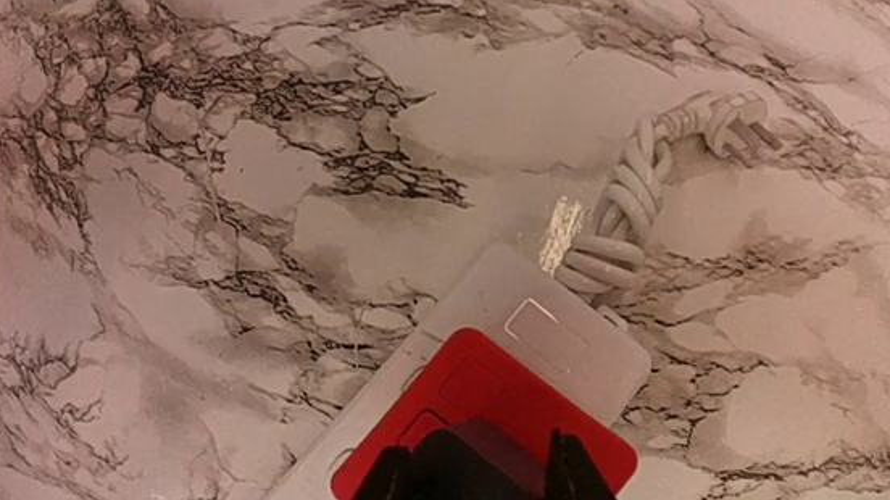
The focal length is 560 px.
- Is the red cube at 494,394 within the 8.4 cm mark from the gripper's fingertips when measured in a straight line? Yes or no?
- Yes.
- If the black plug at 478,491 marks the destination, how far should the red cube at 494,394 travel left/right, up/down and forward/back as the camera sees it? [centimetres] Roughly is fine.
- 0 cm left, 0 cm down, 4 cm back.
